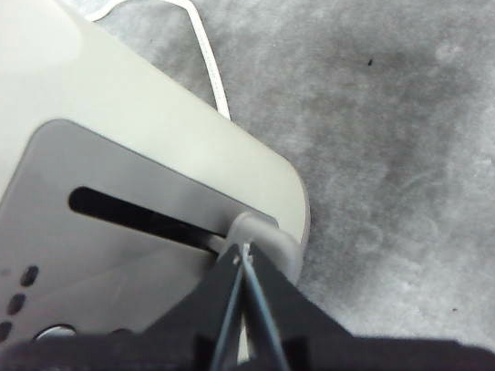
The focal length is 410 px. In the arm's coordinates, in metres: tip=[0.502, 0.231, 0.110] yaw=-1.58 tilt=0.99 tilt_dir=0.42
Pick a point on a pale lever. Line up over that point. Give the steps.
Pale lever: pixel (260, 235)
Going straight down, the gripper lands at: (345, 319)
Offset right in the image ~ 0.000 m
Offset up in the image ~ 0.015 m
Image right, in the arm's axes = (cos(yaw), sin(yaw)) = (cos(-1.58), sin(-1.58)) = (-0.009, -1.000)
Image up, in the arm's axes = (-sin(yaw), cos(yaw)) = (1.000, -0.009)
Move = offset right * image right + offset up * image up = 0.000 * (-0.009, -1.000) + 0.015 * (1.000, -0.009) = (0.015, 0.000) m
Goal = tip + move = (0.502, 0.231) + (0.015, 0.000) = (0.517, 0.231) m
Distance to move = sqrt(0.015**2 + 0.000**2) = 0.015 m
Lined up to begin with (within 0.02 m)? 0.015 < 0.02, so yes
